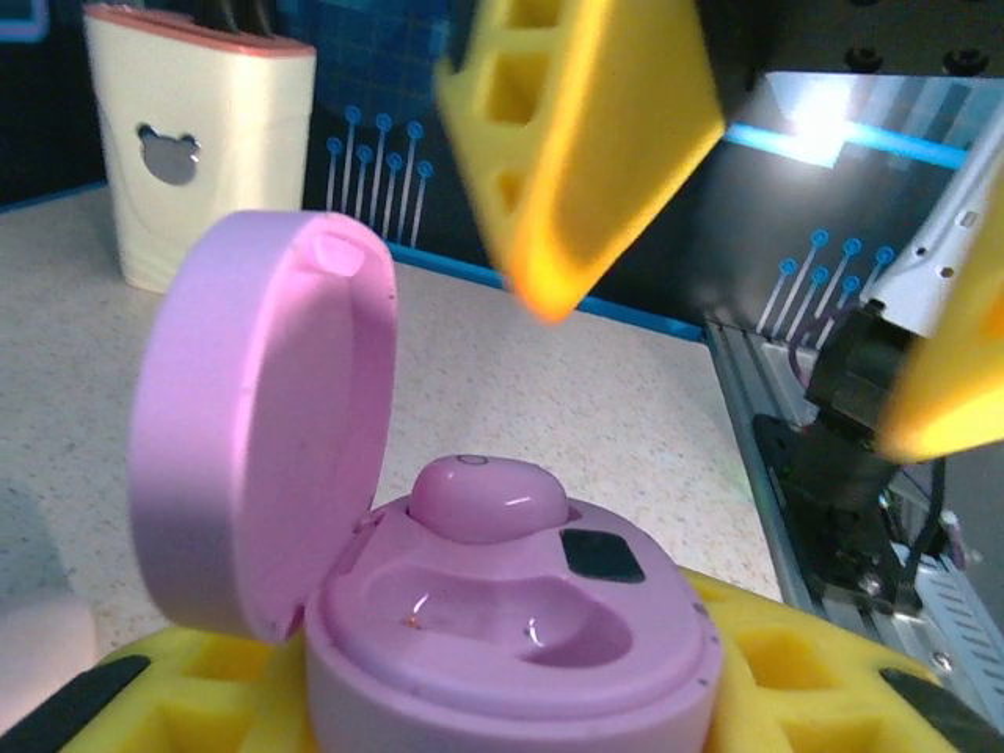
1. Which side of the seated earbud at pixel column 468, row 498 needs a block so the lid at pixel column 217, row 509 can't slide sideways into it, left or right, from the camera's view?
left
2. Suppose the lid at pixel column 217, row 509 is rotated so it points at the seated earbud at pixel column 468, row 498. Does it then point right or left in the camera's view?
right
